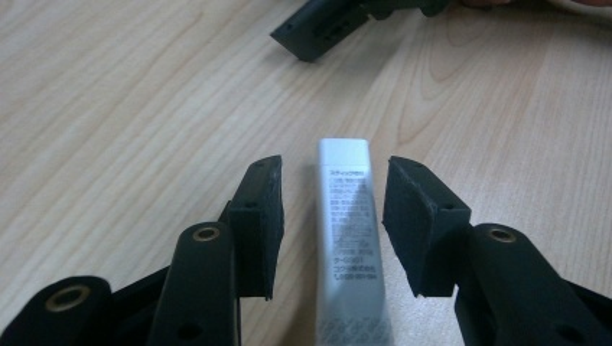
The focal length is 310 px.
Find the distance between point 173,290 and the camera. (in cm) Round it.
6 cm.

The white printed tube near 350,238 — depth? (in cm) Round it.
9 cm.

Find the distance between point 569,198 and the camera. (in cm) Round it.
14 cm.

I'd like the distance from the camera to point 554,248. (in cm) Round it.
13 cm.

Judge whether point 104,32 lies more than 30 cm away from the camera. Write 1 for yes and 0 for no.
0

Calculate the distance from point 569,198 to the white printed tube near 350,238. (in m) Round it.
0.11 m.

